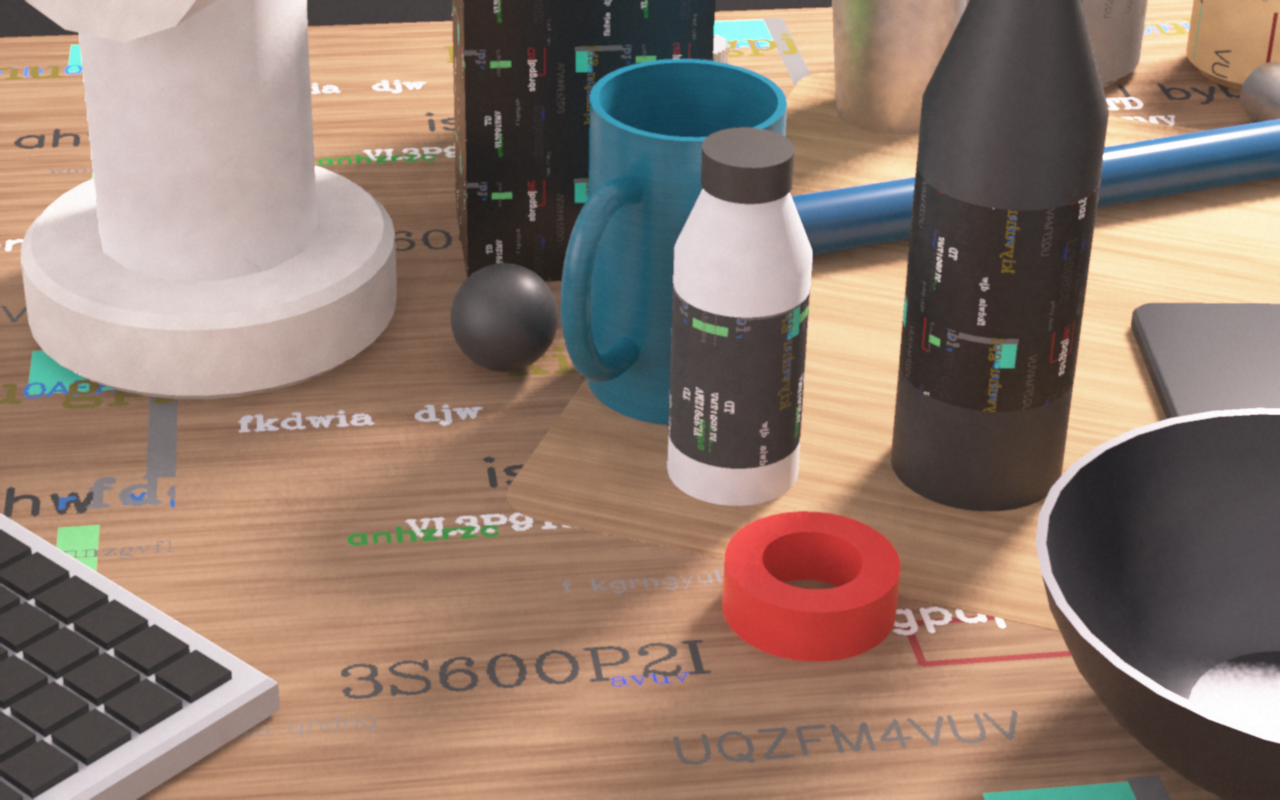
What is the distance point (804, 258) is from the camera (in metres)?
0.811

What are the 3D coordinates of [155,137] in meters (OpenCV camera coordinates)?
(-0.170, -0.092, 0.872)

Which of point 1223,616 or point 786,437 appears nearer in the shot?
point 1223,616

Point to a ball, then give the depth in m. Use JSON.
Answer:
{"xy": [504, 317], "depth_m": 0.893}

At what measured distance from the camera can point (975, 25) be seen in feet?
2.545

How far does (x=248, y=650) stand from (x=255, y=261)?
0.186 meters

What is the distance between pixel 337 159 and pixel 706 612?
35.9 centimetres

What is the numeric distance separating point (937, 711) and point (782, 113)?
220 millimetres

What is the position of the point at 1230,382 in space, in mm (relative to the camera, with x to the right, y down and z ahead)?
(216, -6, 907)

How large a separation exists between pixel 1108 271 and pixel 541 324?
245 mm

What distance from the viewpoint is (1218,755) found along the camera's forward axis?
2.175 ft

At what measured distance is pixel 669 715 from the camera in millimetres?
748

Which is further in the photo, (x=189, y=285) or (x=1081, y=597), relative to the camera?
(x=189, y=285)

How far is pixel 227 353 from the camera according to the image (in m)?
0.885

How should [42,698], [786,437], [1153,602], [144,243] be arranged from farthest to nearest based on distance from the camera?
[144,243] → [786,437] → [1153,602] → [42,698]

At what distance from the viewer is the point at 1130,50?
1143mm

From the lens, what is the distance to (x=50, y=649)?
2.432ft

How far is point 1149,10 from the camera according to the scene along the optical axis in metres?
1.232
